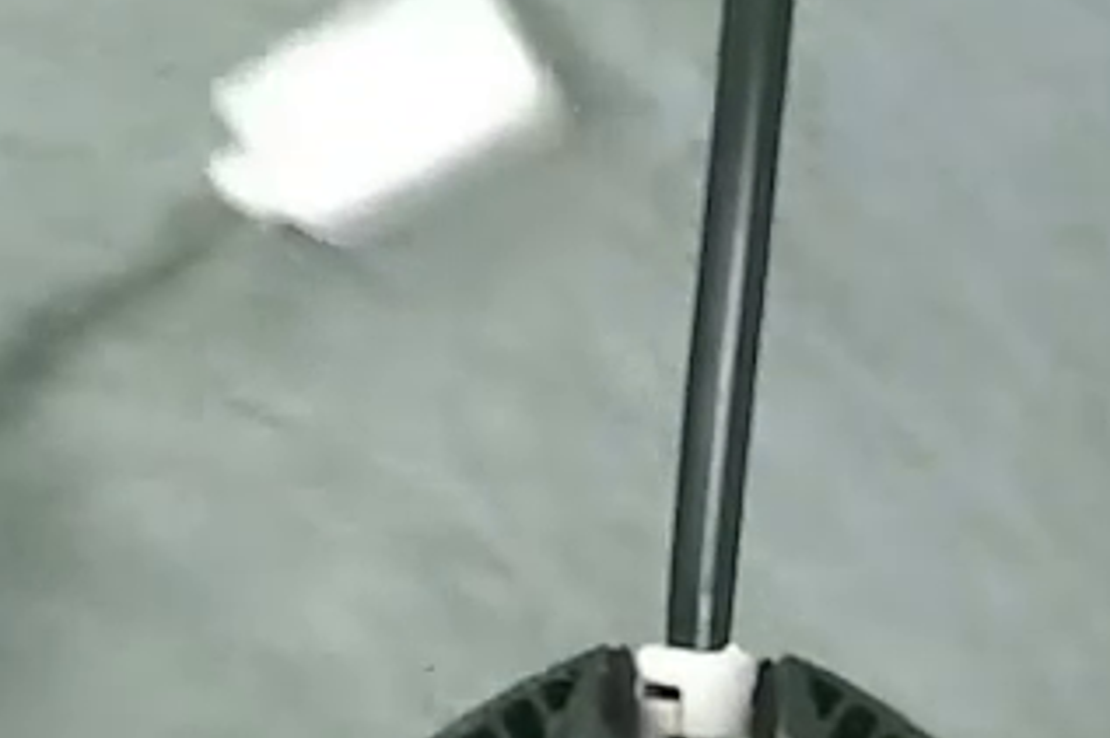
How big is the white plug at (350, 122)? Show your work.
Physical size ~ 6.4 cm
Endpoints: (218, 193), (521, 32)
Apparent size = sqrt((521 - 218)**2 + (193 - 32)**2) = 343 px
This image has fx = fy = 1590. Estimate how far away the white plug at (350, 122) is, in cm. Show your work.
Depth = focal length * physical size / apparent size = 1590 * 6.4 / 343 = 29.7 cm
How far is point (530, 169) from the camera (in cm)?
30.0
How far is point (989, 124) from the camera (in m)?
0.305
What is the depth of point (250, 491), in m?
0.294
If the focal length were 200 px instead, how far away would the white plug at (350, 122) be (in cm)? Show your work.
Depth = focal length * physical size / apparent size = 200 * 6.4 / 343 = 3.7 cm
